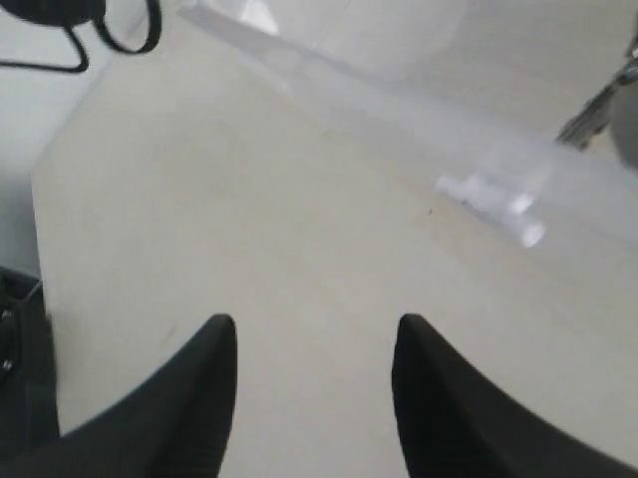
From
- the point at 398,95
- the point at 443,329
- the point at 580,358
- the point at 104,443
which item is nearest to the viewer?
the point at 104,443

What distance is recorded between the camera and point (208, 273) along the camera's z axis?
1.153ft

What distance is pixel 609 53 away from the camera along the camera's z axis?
0.750ft

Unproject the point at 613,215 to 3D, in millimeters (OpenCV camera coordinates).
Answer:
(116, -1, 194)

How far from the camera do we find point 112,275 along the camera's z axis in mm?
448

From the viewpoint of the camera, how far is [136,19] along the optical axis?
30.89 inches

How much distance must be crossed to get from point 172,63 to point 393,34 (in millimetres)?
358

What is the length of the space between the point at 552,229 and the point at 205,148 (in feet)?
1.04

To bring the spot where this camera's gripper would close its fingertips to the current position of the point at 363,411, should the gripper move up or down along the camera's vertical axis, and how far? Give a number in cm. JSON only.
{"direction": "down", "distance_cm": 5.5}

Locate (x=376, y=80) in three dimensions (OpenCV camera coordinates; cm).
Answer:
(4.0, -9.3, 33.2)

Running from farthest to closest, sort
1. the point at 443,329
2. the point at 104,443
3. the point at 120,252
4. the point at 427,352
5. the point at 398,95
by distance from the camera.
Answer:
1. the point at 120,252
2. the point at 398,95
3. the point at 443,329
4. the point at 427,352
5. the point at 104,443

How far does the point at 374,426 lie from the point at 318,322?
2.53 inches

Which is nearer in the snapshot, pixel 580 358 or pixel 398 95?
pixel 580 358

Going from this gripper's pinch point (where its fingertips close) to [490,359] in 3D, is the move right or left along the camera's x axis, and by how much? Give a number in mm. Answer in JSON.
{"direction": "right", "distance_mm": 70}

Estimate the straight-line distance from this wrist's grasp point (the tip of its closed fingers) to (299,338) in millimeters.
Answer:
151

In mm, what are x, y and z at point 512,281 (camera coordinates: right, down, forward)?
(82, 26, 208)

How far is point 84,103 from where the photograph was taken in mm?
786

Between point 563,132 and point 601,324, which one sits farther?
point 563,132

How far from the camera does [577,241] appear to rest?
0.20 meters

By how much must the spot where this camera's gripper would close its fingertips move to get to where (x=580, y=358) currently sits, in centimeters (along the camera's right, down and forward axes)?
(9.5, 1.8, 5.9)

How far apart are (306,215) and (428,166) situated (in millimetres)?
85

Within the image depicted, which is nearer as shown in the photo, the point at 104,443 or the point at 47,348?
the point at 104,443

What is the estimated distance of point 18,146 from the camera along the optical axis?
800 mm

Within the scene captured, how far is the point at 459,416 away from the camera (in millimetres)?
75

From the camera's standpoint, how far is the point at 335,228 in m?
0.29

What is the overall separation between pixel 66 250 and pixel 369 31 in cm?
40.6

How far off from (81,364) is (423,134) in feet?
1.08
